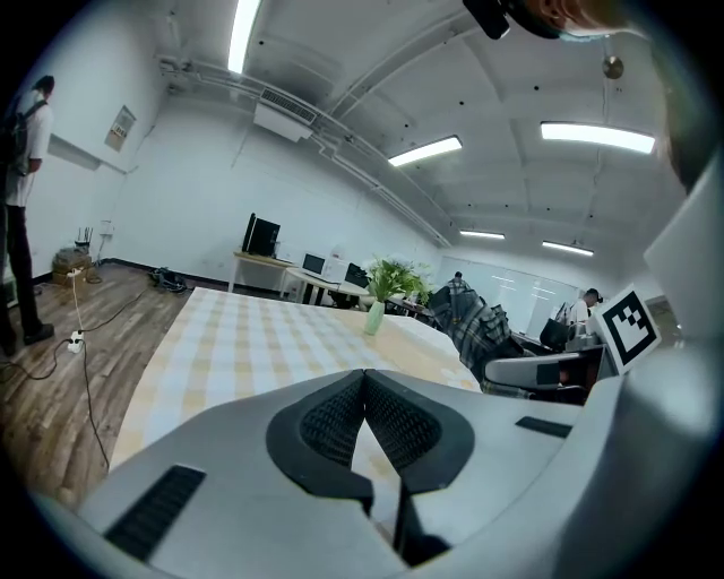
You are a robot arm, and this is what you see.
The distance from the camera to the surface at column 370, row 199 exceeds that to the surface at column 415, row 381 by 4.02 meters.
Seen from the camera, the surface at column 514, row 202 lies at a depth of 2.99 meters.
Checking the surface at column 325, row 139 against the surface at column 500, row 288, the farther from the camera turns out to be the surface at column 500, row 288.
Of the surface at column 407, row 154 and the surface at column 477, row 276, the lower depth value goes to the surface at column 407, row 154.
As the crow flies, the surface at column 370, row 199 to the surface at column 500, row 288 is 4.41 meters.
